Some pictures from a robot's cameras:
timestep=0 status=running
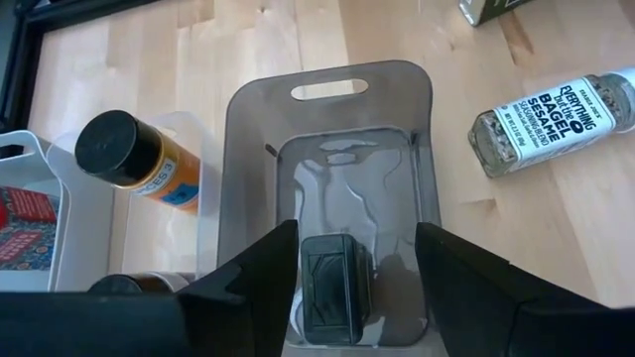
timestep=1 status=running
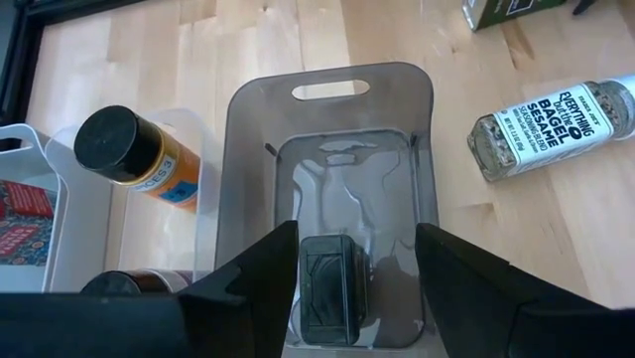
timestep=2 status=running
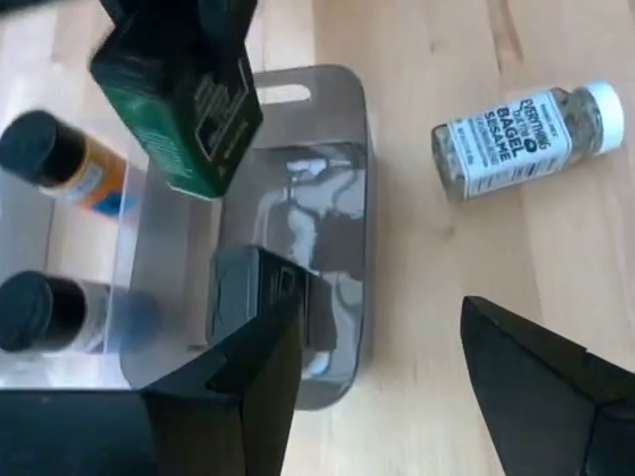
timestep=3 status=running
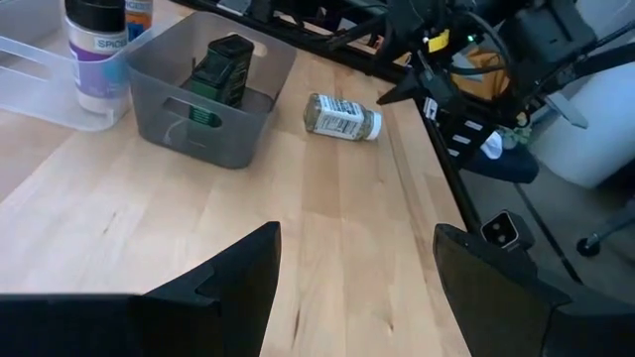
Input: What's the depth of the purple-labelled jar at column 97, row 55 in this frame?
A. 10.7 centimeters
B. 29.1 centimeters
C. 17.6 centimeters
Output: B.
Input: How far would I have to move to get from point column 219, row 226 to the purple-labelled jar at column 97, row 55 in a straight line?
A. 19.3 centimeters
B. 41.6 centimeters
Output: A.
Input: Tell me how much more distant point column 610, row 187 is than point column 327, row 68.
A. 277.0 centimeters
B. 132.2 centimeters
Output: A.
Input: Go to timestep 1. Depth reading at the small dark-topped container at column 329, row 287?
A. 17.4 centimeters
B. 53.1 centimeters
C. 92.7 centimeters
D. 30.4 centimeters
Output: A.
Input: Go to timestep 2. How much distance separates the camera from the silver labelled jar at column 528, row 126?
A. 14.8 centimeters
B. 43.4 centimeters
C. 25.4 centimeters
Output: C.
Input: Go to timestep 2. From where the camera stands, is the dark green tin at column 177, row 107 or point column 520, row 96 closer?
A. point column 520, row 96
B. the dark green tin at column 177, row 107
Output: B.
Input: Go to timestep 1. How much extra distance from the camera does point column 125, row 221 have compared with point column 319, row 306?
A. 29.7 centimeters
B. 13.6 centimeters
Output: B.
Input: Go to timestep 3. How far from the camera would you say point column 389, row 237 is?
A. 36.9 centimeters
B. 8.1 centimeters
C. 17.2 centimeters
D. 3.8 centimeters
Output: A.
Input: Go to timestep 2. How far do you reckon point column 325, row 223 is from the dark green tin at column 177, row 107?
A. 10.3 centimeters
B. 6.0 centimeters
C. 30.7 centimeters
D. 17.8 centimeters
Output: D.
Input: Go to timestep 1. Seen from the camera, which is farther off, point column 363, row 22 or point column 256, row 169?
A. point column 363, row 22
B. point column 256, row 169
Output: A.
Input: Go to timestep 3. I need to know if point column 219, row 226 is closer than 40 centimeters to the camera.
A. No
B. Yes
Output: B.
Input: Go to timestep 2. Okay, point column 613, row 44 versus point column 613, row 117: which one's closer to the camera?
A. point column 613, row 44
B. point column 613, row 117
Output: B.
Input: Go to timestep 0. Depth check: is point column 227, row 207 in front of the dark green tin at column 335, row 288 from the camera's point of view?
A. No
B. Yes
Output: A.
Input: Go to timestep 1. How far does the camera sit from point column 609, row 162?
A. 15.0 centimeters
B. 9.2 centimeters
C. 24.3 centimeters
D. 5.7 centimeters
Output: C.
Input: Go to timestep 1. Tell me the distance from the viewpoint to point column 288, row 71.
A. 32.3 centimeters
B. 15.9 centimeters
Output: A.
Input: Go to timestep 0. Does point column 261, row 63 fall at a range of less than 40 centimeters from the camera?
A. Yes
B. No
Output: A.
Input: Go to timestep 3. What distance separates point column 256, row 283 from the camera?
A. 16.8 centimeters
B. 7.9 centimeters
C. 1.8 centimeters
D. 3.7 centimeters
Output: B.
